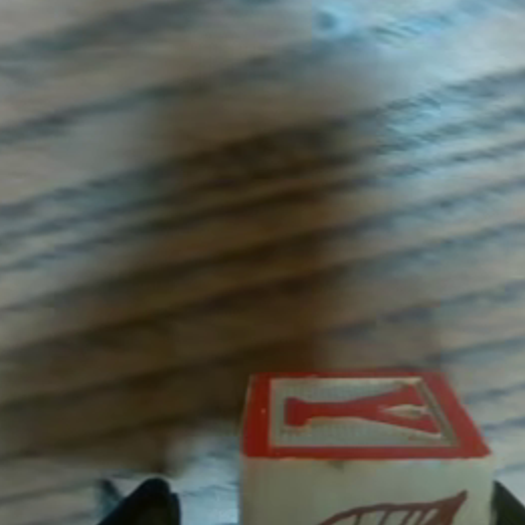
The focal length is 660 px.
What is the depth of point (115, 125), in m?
0.093
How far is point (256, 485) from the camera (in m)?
0.074
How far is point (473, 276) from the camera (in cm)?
10.1
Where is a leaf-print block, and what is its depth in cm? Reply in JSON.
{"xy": [367, 471], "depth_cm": 7.4}
